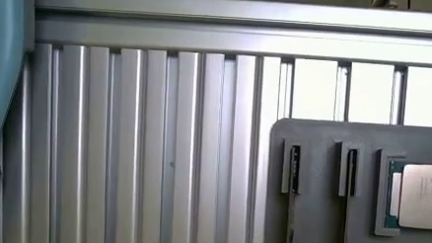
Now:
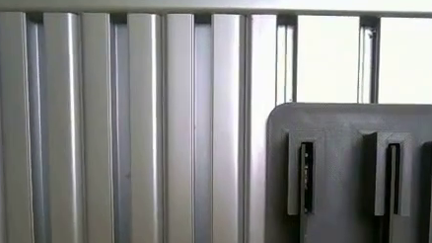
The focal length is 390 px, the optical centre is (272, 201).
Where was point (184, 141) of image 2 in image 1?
[213, 141]
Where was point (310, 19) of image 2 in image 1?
[303, 61]
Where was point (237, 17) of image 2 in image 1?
[253, 57]
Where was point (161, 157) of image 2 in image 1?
[196, 151]
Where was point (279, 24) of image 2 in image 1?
[282, 63]
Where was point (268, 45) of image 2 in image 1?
[274, 78]
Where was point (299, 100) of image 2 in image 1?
[293, 116]
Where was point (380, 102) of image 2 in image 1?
[349, 120]
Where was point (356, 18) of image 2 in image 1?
[335, 62]
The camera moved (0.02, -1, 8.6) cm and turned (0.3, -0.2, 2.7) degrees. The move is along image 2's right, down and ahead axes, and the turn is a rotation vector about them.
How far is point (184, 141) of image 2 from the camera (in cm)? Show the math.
Match in image 1: (213, 141)
Lens distortion: small
Corrected for the turn = (213, 141) rotated by (-0.3, 0.2, -2.7) degrees = (212, 146)
Shift in x = 212 - 184 = 28 px
Pixels from centre = 212 - 272 = -60 px
Depth = (focal length · move right - pixels from centre · move ahead) / shift = (390 · 0.02 - (-60) · 8.6) / 28 = (7.8 - (-516)) / 28 = 523.8 / 28 = 18.7 cm
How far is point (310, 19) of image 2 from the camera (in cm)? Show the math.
Match in image 1: (303, 61)
Lens distortion: small
Corrected for the turn = (303, 61) rotated by (-0.3, 0.2, -2.7) degrees = (298, 62)
Shift in y = 62 - 19 = 43 px
Pixels from centre = 62 - 201 = -139 px
Depth = (focal length · move down - pixels from centre · move ahead) / shift = (390 · (-1) - (-139) · 8.6) / 43 = (-390 - (-1195.4)) / 43 = 805.4 / 43 = 18.7 cm
